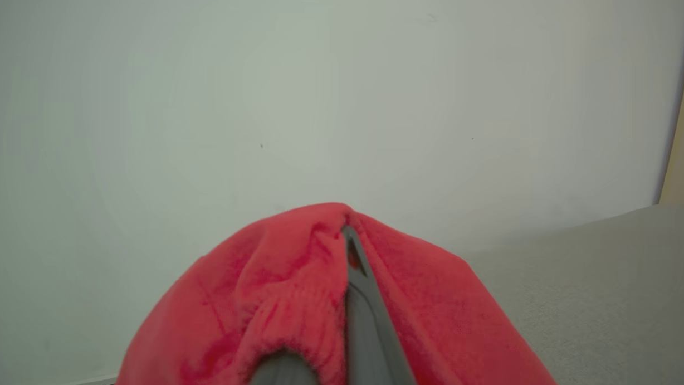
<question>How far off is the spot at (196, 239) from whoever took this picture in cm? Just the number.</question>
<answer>63.1</answer>
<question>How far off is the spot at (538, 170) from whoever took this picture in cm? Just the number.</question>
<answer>75.6</answer>
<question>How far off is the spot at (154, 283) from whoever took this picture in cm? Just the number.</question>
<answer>62.9</answer>
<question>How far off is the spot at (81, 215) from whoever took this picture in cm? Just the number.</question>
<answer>56.7</answer>
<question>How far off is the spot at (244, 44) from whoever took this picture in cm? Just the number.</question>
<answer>57.6</answer>
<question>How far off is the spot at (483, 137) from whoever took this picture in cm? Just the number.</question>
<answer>70.8</answer>
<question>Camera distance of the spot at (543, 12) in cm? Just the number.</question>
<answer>66.3</answer>
